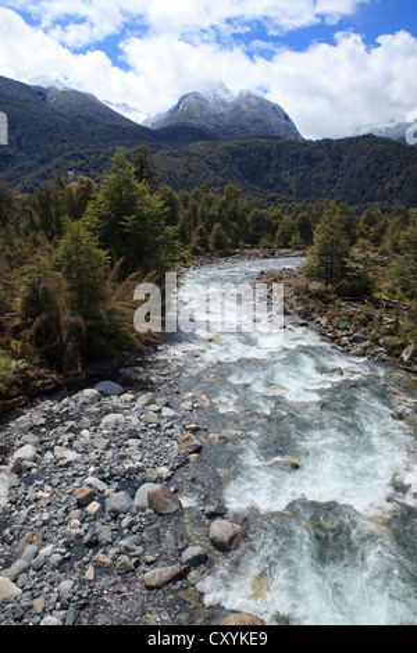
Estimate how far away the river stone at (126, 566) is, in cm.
531.2
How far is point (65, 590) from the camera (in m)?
4.91
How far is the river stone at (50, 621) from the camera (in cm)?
449.2
